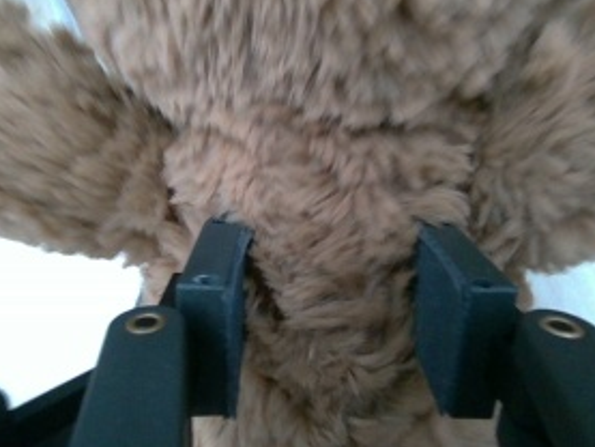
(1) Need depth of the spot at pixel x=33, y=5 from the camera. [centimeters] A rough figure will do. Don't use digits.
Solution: Thirty-three centimetres.
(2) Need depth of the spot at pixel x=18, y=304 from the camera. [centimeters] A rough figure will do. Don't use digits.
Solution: Twenty-eight centimetres.
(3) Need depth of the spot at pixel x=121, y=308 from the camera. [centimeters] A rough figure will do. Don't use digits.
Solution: Twenty-eight centimetres.
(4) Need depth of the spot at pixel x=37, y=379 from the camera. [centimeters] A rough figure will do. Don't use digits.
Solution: Twenty-seven centimetres.
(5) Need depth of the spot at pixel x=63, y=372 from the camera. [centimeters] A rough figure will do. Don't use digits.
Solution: Twenty-seven centimetres.
